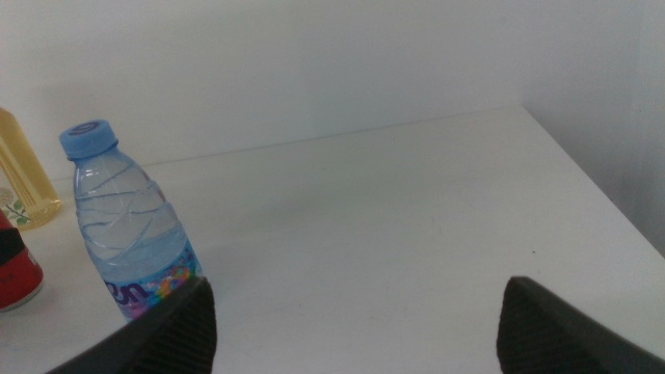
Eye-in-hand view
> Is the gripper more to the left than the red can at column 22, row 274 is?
no
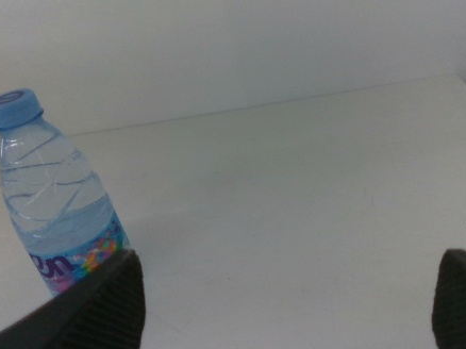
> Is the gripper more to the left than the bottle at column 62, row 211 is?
no
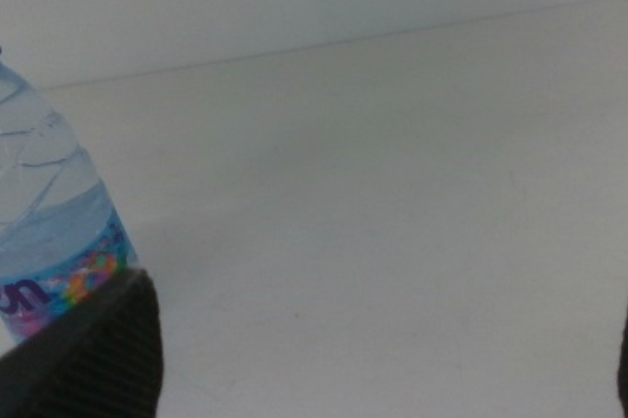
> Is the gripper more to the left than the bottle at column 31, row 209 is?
no
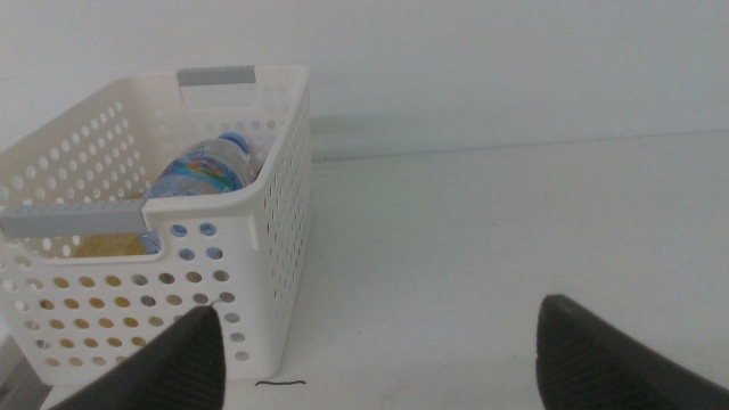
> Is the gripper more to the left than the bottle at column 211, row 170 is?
no
